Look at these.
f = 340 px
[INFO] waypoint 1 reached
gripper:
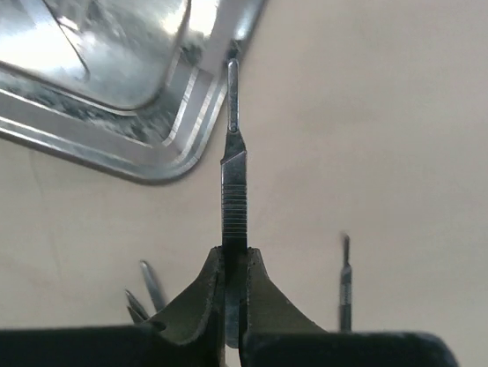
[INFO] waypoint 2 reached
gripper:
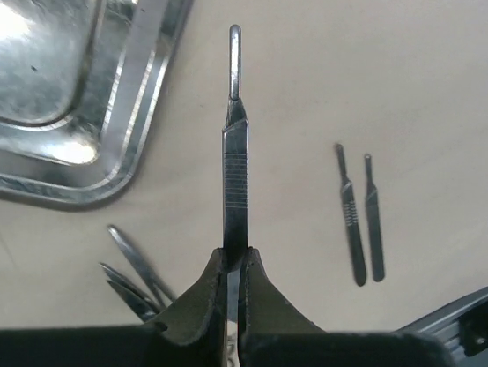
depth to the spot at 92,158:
18.4 centimetres
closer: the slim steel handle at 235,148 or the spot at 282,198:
The slim steel handle at 235,148
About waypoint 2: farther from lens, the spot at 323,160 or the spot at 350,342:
The spot at 323,160
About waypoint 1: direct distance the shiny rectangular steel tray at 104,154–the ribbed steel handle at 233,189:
11.0 centimetres
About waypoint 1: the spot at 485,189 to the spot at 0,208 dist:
34.6 centimetres
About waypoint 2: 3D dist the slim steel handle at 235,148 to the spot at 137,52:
8.6 centimetres
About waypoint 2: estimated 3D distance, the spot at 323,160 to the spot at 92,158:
13.7 centimetres
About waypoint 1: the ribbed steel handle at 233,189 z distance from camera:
14.4 centimetres
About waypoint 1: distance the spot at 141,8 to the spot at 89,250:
15.5 centimetres
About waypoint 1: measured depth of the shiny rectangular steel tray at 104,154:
21.5 centimetres
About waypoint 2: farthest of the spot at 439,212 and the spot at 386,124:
The spot at 439,212
